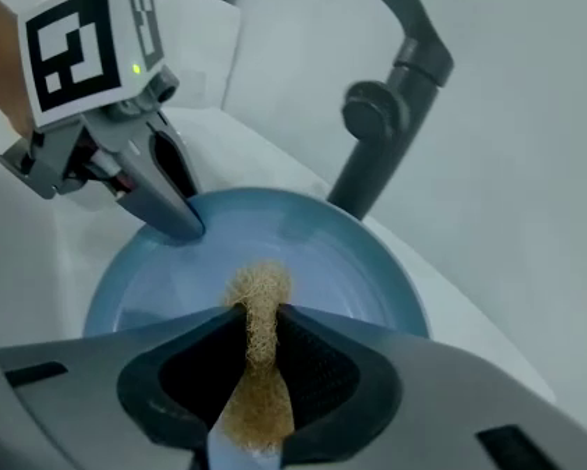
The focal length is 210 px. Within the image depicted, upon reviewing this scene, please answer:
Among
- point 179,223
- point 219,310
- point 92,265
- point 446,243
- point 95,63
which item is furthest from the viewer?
point 446,243

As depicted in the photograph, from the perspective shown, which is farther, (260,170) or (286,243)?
(260,170)

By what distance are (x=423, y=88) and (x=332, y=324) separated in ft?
0.515

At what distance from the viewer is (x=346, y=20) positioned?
0.682 ft

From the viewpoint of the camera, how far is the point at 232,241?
18.0 centimetres

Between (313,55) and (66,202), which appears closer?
(66,202)

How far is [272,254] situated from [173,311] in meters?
0.097

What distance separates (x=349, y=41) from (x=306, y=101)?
0.364ft

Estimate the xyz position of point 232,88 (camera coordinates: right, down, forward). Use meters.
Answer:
(-0.127, -0.319, 0.377)

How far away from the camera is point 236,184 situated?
222 mm

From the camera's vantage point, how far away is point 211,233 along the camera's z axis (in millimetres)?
179

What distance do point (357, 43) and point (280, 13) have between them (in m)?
0.175

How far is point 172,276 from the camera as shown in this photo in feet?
0.542

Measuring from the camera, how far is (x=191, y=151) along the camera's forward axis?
0.238 meters

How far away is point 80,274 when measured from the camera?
0.536 ft

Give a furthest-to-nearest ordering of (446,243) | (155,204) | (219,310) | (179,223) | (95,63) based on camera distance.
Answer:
(446,243)
(179,223)
(155,204)
(219,310)
(95,63)

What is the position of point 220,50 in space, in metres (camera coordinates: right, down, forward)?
(-0.139, -0.376, 0.315)

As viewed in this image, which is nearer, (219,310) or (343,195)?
(219,310)

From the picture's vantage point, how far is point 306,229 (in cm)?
17.3

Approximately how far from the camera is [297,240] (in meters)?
0.175

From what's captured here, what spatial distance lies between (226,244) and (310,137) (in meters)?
0.226

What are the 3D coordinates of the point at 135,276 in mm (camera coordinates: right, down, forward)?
(-136, 41, 155)

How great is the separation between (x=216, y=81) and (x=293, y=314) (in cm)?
47.4
